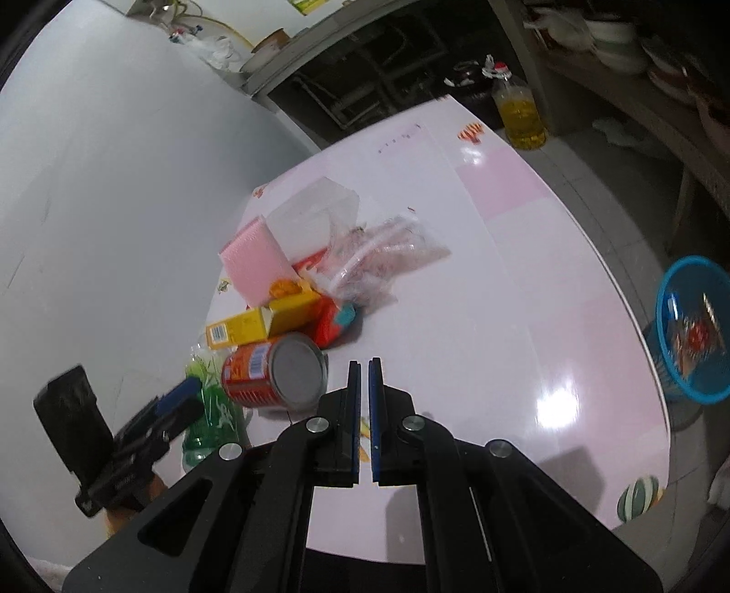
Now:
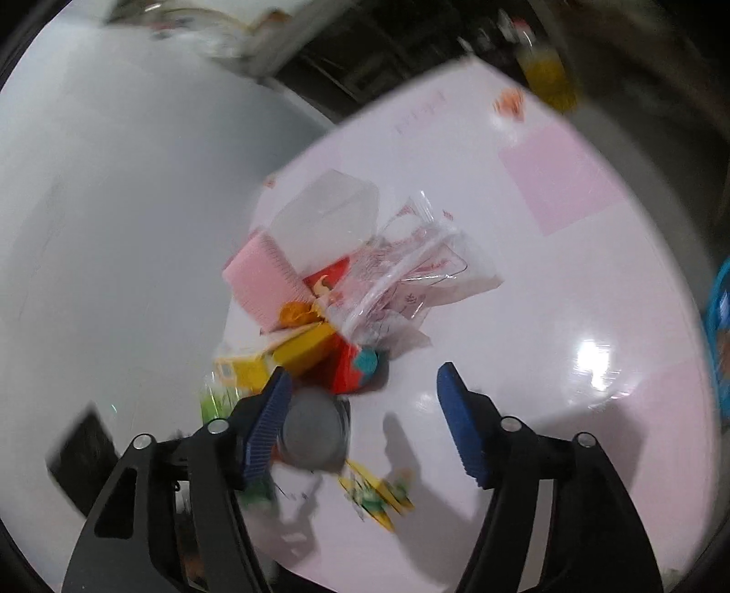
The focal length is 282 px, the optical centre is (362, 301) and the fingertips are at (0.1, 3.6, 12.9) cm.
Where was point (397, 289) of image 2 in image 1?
[372, 258]
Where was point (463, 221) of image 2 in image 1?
[422, 213]
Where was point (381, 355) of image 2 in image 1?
[358, 310]
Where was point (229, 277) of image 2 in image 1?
[225, 258]
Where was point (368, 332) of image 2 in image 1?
[349, 289]
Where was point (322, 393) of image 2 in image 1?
[308, 341]
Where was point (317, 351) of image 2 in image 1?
[303, 313]
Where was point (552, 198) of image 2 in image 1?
[493, 196]
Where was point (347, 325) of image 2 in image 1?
[333, 283]
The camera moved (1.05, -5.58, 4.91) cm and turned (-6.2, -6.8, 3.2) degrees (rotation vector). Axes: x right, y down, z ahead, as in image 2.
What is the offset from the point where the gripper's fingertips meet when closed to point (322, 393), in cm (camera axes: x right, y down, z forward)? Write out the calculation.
In image 1: (308, 341)
Lens distortion: small
Without the rotation = (308, 341) rotated by (6.2, 6.8, -3.2) degrees = (344, 312)
Shift in y = 312 − 393 = -81 px
Pixels from centre = 312 − 301 = 11 px
Depth = (focal length × move down − pixels from centre × move ahead) ÷ shift = (282 × (-5.58) − 11 × 4.91) ÷ (-81) = (-1573.56 − 54.01) ÷ (-81) = -1627.57 ÷ (-81) = 20.1 cm
Right of the camera ≈ -2.9 cm
Down from the camera ≈ 6.8 cm
From the fingertips = (right, down, depth) − fingertips = (-2.9, 6.8, 20.1) − (0.1, 3.6, 12.9) = (-3.0, 3.2, 7.2) cm
Between the fingers? no
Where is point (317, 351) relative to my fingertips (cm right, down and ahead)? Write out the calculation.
In image 1: (303, 313)
Lens distortion: small
Without the rotation = (303, 313) rotated by (6.2, 6.8, -3.2) degrees = (337, 285)
Shift in y = 285 − 351 = -66 px
Pixels from centre = 285 − 301 = -16 px
Depth = (focal length × move down − pixels from centre × move ahead) ÷ shift = (282 × (-5.58) − (-16) × 4.91) ÷ (-66) = (-1573.56 − (-78.56)) ÷ (-66) = -1495 ÷ (-66) = 22.7 cm
Right of the camera = (x − centre x) × depth ÷ focal length = (317 − 362) × 22.7 ÷ 282 = -3.6 cm
Down from the camera = (y − centre y) × depth ÷ focal length = (351 − 301) × 22.7 ÷ 282 = 4.0 cm
From the fingertips = (right, down, depth) − fingertips = (-3.6, 4.0, 22.7) − (0.1, 3.6, 12.9) = (-3.7, 0.4, 9.8) cm
Between the fingers? no
